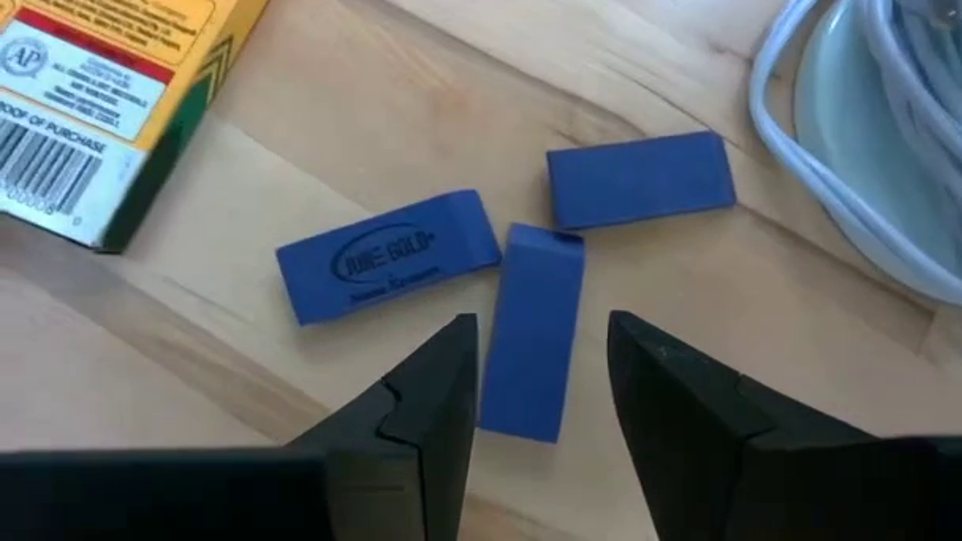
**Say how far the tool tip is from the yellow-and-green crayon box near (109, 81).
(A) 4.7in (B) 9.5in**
A

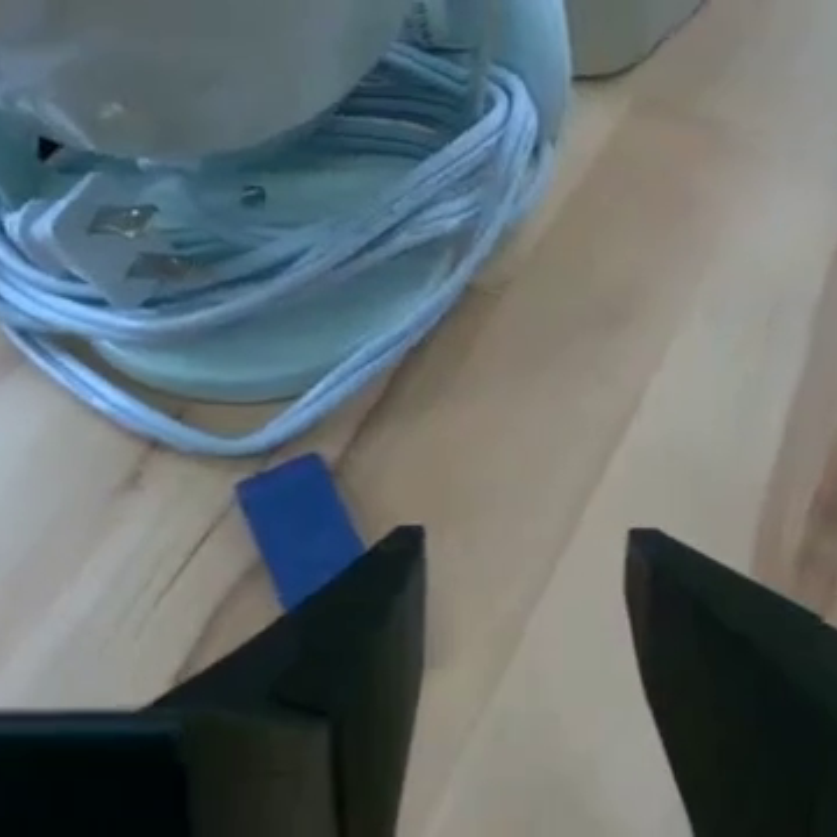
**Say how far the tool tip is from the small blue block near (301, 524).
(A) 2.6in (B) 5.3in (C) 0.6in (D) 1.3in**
A

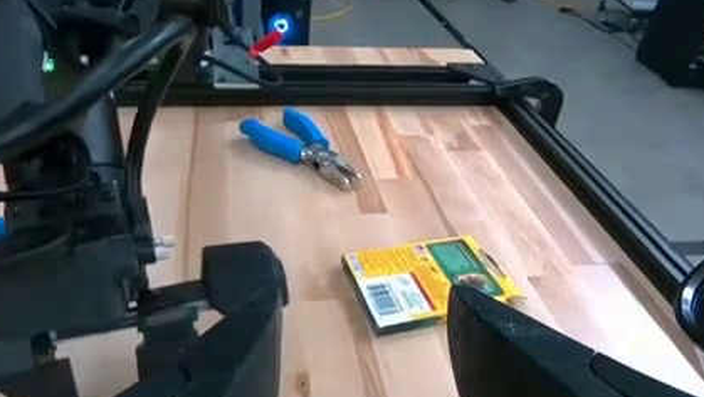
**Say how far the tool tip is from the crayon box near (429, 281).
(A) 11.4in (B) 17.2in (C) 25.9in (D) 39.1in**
A

